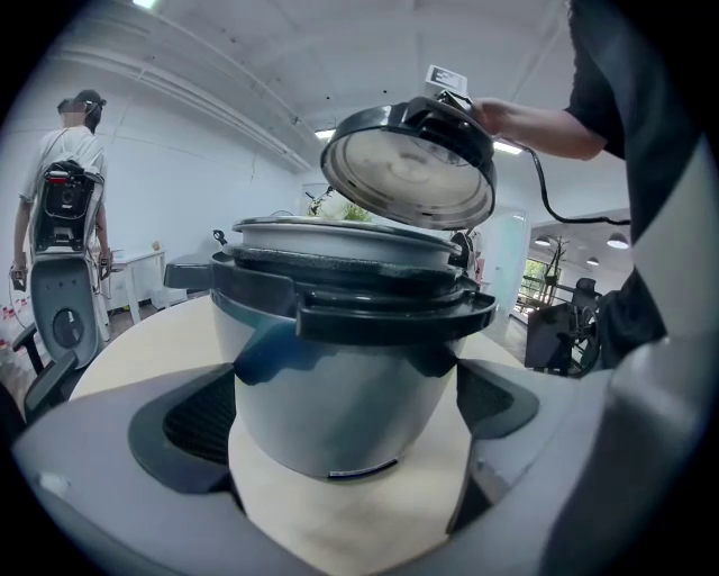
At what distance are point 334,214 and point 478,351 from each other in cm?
50.1

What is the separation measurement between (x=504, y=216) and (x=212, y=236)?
5.815 meters

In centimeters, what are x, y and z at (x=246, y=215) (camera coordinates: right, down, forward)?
(-215.0, -137.3, 285.6)

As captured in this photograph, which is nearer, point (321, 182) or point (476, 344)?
point (476, 344)

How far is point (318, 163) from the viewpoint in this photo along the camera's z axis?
12.050 ft

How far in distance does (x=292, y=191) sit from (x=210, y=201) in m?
2.197

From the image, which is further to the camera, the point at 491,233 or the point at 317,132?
the point at 491,233

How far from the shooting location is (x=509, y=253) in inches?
122.02

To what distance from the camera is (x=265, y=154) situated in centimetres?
280.4

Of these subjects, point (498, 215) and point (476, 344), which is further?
point (498, 215)

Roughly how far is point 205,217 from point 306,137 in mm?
2794

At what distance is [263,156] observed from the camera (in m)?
2.780

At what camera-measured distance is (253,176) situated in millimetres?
2720

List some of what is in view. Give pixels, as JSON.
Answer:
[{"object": "lid", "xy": [403, 169]}]

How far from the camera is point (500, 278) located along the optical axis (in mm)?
3303

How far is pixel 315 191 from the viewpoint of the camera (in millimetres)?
3893

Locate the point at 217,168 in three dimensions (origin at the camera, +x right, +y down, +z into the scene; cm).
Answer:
(-229.9, -194.3, 199.4)

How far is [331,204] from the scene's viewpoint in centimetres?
37.0
